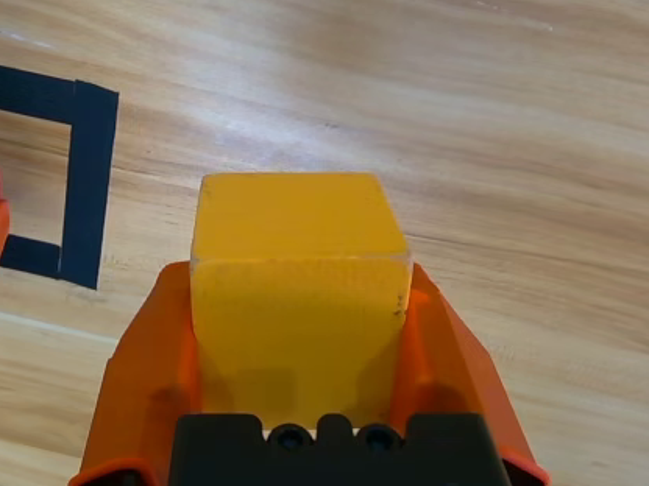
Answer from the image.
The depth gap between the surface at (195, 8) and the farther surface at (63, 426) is 0.095 m.
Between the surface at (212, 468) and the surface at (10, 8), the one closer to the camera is the surface at (212, 468).
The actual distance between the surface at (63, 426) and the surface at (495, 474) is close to 0.323 m.
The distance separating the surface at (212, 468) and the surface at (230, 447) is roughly 0.004 m.
